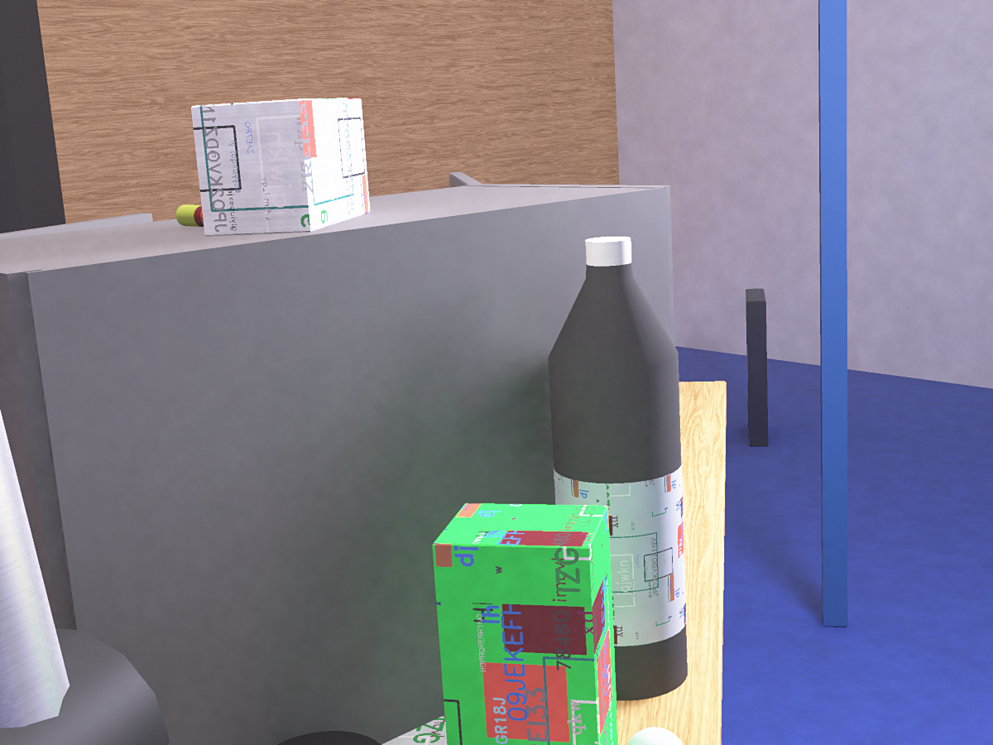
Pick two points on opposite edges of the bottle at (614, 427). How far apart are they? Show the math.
Physical size ≈ 31.5 cm
Edges: (609, 236), (623, 700)
Apparent size = √((623 − 609)² + (700 − 236)²) = 464 px
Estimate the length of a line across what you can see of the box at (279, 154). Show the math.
Physical size ≈ 7.8 cm
Edges: (276, 100), (285, 232)
Apparent size = √((285 − 276)² + (232 − 100)²) = 132 px
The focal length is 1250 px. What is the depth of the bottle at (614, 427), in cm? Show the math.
Distance from the camera = focal length × physical size / apparent size = 1250 × 31.5 / 464 = 84.9 cm
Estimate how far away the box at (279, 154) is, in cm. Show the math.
Distance from the camera = focal length × physical size / apparent size = 1250 × 7.8 / 132 = 73.9 cm
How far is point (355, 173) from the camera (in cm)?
83.8
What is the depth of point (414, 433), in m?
0.80
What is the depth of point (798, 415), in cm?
400.8
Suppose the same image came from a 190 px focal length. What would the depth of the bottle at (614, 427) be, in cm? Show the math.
Distance from the camera = focal length × physical size / apparent size = 190 × 31.5 / 464 = 12.9 cm
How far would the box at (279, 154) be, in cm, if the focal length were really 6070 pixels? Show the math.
Distance from the camera = focal length × physical size / apparent size = 6070 × 7.8 / 132 = 358.7 cm
